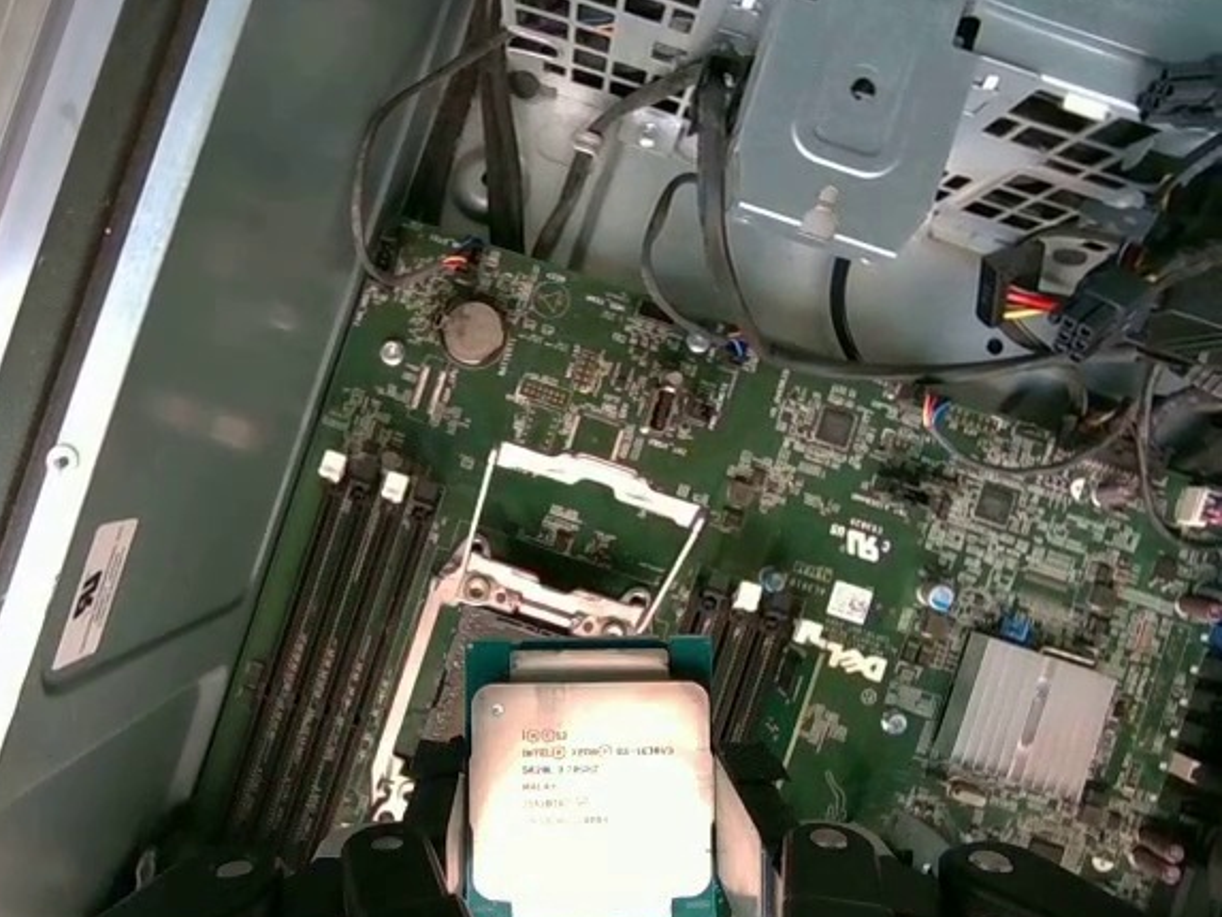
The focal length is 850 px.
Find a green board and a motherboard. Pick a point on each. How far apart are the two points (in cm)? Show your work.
Green board: pixel (788, 457), depth ≈ 27.8 cm
Motherboard: pixel (962, 653), depth ≈ 27.5 cm
Offset across the image ≈ 8.6 cm
Depth offset = 27.8 - 27.5 = 0.3 cm
Straight-line distance = sqrt(offset across the image^2 + depth offset^2) = sqrt(8.6^2 + 0.3^2) = 8.6 cm
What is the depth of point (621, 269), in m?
0.29
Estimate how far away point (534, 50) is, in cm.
27.2
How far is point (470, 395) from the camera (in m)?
0.28
